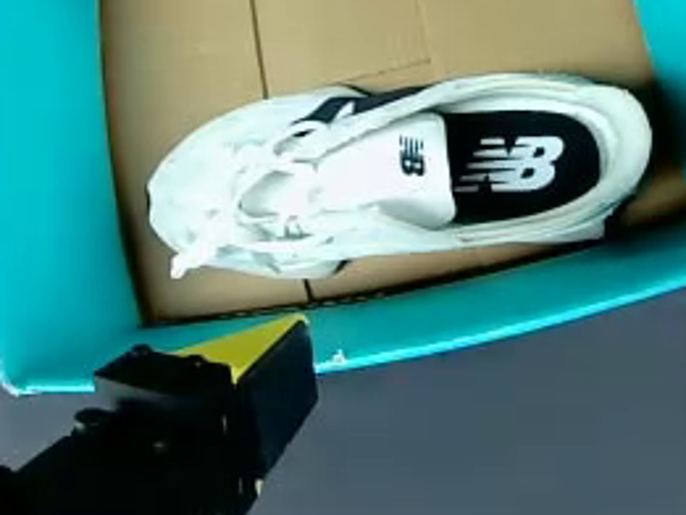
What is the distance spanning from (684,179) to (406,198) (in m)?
0.184

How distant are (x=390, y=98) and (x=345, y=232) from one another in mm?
77

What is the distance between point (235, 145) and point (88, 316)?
0.532 ft

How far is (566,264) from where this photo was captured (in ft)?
0.906

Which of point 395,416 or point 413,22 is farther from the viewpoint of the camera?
point 395,416

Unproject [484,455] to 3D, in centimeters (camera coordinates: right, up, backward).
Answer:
(8.6, -13.8, -35.3)

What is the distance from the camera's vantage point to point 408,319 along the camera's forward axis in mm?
248

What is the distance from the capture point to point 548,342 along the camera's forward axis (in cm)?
33.3

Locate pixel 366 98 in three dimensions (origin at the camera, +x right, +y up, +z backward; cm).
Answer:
(1.1, 8.4, -28.6)

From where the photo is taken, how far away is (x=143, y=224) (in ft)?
1.292

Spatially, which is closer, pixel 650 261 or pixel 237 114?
pixel 650 261

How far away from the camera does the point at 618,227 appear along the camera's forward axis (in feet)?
1.002

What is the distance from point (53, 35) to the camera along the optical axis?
336 millimetres

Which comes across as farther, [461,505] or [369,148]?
[461,505]

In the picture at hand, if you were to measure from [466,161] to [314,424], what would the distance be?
0.215 m

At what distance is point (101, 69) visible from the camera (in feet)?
1.283

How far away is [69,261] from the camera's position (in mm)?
337

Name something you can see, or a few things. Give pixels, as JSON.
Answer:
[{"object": "teal box", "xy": [30, 193]}]
